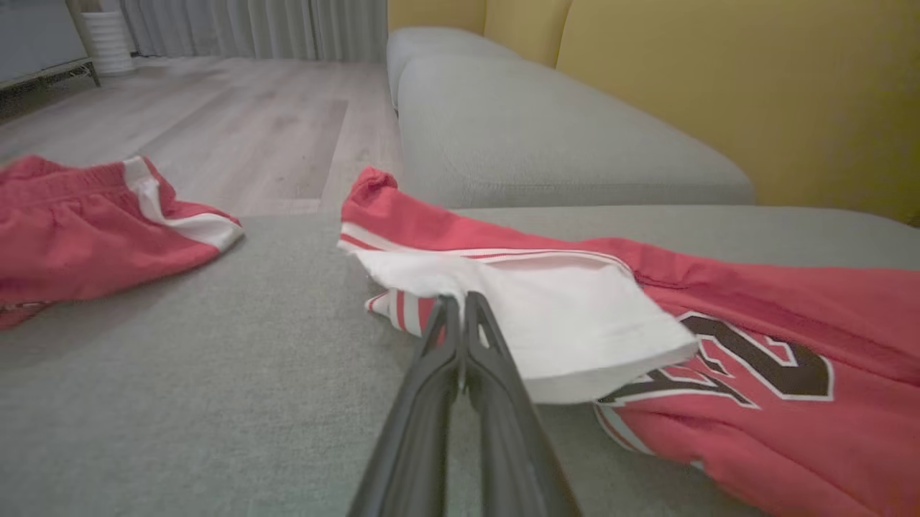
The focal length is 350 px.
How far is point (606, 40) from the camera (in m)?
1.048
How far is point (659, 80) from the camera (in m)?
0.849
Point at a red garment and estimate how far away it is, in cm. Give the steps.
Pixel: (87, 222)
Endpoints: (86, 167), (124, 288)
Span in the image = √((124 - 86)² + (288 - 167)²) = 127 px
Real span ≈ 7.2 cm
Depth = focal length · real span / span in the image = 350 · 7.2 / 127 = 19.8 cm
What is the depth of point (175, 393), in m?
0.156
